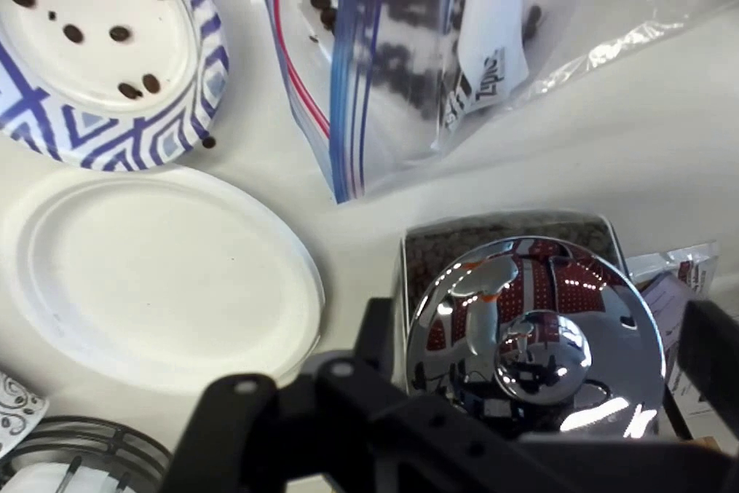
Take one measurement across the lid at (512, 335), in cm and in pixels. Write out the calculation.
True size: about 12.5 cm
Edges: (409, 334), (659, 337)
Apparent size = sqrt((659 - 409)^2 + (337 - 334)^2) = 250 px
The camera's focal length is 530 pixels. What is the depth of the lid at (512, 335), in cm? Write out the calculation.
Depth = focal length * true size / apparent size = 530 * 12.5 / 250 = 26.5 cm
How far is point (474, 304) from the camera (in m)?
0.267
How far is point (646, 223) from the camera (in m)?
0.405
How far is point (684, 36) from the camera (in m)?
0.323
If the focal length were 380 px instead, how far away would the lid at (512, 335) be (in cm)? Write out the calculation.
Depth = focal length * true size / apparent size = 380 * 12.5 / 250 = 19.0 cm
